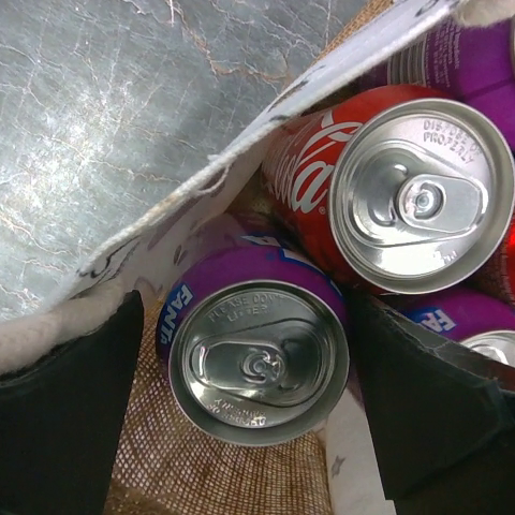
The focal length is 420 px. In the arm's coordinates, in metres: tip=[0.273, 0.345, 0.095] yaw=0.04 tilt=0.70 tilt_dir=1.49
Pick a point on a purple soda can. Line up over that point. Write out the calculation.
Purple soda can: pixel (252, 335)
Spot straight below the gripper: (243, 306)
Gap right in the image: about -0.001 m
Gap up in the image: about 0.002 m
Image right, in the arm's axes = (cos(yaw), sin(yaw)) = (cos(0.04), sin(0.04)) = (0.999, 0.040)
Image up, in the arm's axes = (-sin(yaw), cos(yaw)) = (-0.040, 0.999)
Move = gap right * image right + gap up * image up = -0.001 * (0.999, 0.040) + 0.002 * (-0.040, 0.999) = (-0.001, 0.002) m
Goal = tip + move = (0.273, 0.345) + (-0.001, 0.002) = (0.272, 0.347) m
Length of the move = sqrt((-0.001)^2 + 0.002^2) = 0.002 m
Lined up already (within 0.02 m)? 0.002 < 0.02, so yes
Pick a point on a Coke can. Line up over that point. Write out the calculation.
Coke can: pixel (391, 182)
Spot straight below the gripper: (243, 306)
Gap right in the image: about 0.038 m
Gap up in the image: about 0.045 m
Image right, in the arm's axes = (cos(yaw), sin(yaw)) = (cos(0.04), sin(0.04)) = (0.999, 0.040)
Image up, in the arm's axes = (-sin(yaw), cos(yaw)) = (-0.040, 0.999)
Move = gap right * image right + gap up * image up = 0.038 * (0.999, 0.040) + 0.045 * (-0.040, 0.999) = (0.036, 0.046) m
Goal = tip + move = (0.273, 0.345) + (0.036, 0.046) = (0.309, 0.391) m
Length of the move = sqrt(0.036^2 + 0.046^2) = 0.058 m
Lined up already (within 0.02 m)? 0.058 >= 0.02, so no
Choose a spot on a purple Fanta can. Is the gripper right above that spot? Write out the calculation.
Purple Fanta can: pixel (459, 313)
Spot straight below the gripper: (243, 306)
Gap right in the image: about 0.066 m
Gap up in the image: about 0.003 m
Image right, in the arm's axes = (cos(yaw), sin(yaw)) = (cos(0.04), sin(0.04)) = (0.999, 0.040)
Image up, in the arm's axes = (-sin(yaw), cos(yaw)) = (-0.040, 0.999)
Move = gap right * image right + gap up * image up = 0.066 * (0.999, 0.040) + 0.003 * (-0.040, 0.999) = (0.066, 0.006) m
Goal = tip + move = (0.273, 0.345) + (0.066, 0.006) = (0.339, 0.351) m
Length of the move = sqrt(0.066^2 + 0.006^2) = 0.066 m
Lined up (within 0.02 m)? 0.066 >= 0.02, so no
